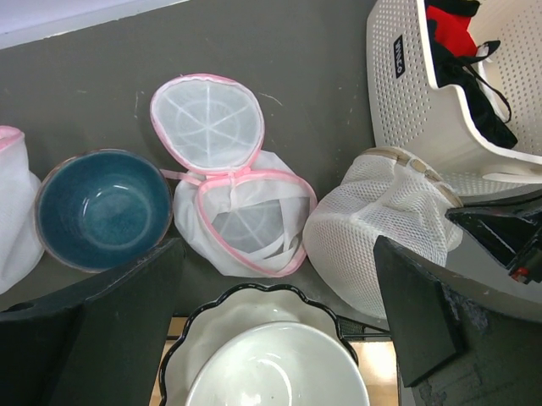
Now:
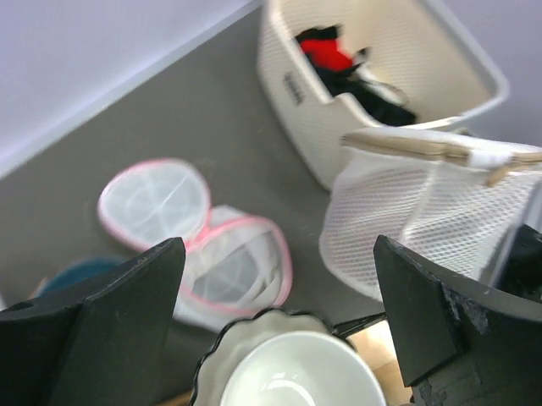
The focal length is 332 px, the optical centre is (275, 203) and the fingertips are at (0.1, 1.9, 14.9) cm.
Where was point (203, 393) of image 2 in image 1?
[192, 336]
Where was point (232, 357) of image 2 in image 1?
[230, 314]
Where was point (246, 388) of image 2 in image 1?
[235, 354]
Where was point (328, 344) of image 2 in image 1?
[329, 345]
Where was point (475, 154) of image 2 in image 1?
out of view
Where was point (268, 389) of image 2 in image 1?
[255, 362]
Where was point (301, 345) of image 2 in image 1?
[302, 337]
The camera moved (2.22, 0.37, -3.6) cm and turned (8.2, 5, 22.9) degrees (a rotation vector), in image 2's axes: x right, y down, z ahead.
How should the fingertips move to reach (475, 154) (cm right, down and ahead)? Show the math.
In image 1: out of view, so can't triangulate
Depth ≈ 21.0 cm
Right of the camera ≈ 12.8 cm
Down from the camera ≈ -3.2 cm
Offset = (right, down, depth) - fingertips = (12.8, -3.2, 21.0) - (0.1, 1.9, 14.9) = (12.7, -5.1, 6.1) cm
Would closing now pinch that exact spot? no
